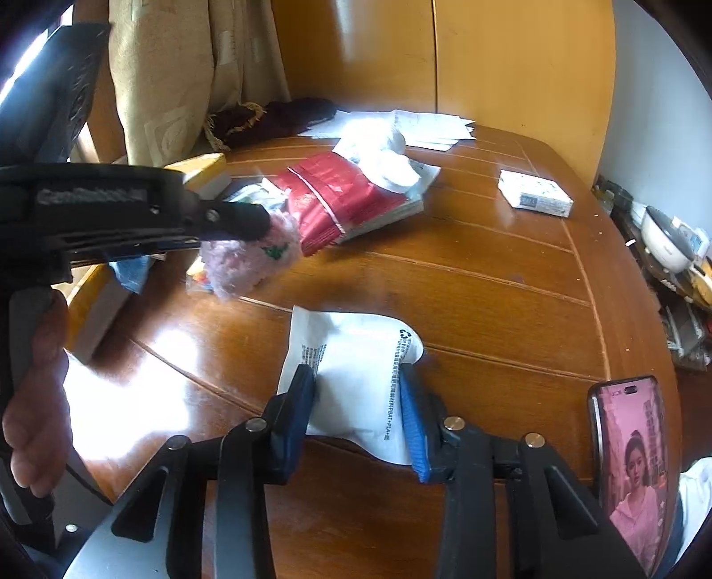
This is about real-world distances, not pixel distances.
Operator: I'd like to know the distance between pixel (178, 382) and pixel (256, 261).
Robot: 94mm
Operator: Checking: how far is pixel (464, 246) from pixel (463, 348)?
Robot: 93mm
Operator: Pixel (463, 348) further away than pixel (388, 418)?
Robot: yes
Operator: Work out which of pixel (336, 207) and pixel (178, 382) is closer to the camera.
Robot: pixel (178, 382)
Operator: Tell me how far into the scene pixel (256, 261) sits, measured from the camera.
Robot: 131mm
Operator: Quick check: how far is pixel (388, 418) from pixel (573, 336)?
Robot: 137mm
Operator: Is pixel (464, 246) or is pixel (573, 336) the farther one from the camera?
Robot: pixel (464, 246)
